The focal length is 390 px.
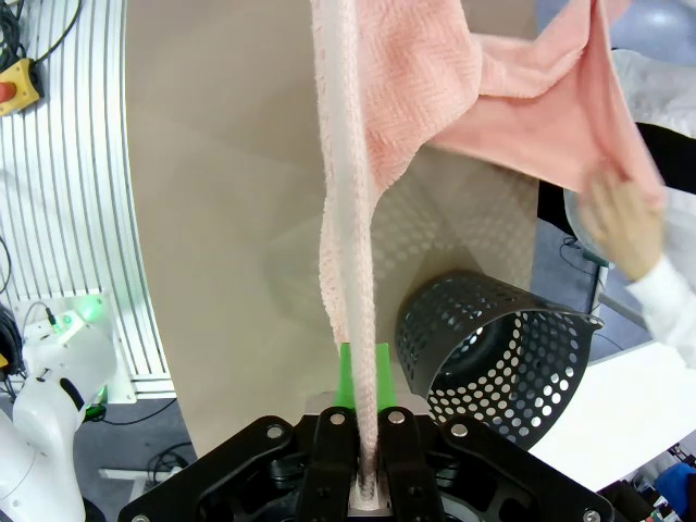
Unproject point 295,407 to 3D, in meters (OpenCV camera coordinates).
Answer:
(-0.089, 0.225, 0.610)

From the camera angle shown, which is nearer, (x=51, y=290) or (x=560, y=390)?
(x=560, y=390)

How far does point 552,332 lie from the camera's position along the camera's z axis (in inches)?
20.14

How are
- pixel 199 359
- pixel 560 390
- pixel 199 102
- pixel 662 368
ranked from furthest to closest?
pixel 662 368 > pixel 199 359 > pixel 560 390 > pixel 199 102

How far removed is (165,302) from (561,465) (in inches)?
40.07

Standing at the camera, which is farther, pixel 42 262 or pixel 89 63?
pixel 42 262

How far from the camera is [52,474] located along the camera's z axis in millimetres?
367

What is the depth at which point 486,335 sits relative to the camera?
0.633 m

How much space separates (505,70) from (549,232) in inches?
57.12

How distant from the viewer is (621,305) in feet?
5.560

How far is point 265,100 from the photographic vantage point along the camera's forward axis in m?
0.461

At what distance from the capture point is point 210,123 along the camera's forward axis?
456mm

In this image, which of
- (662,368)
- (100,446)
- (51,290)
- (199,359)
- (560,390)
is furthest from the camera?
(100,446)

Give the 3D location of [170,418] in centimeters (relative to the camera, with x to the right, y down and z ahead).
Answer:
(-84.0, 69.9, 162.1)

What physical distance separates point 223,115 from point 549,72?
0.407 m

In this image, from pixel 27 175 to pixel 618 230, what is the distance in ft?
2.979

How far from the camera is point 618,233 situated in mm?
373

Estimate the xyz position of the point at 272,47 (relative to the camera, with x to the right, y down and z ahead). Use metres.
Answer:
(-0.098, -0.281, 0.439)

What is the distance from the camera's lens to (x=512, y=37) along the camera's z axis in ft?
1.592

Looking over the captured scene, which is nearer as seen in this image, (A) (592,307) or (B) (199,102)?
(B) (199,102)

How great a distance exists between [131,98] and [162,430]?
1677mm

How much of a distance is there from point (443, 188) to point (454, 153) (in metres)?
0.053

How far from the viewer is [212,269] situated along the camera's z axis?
51.5cm
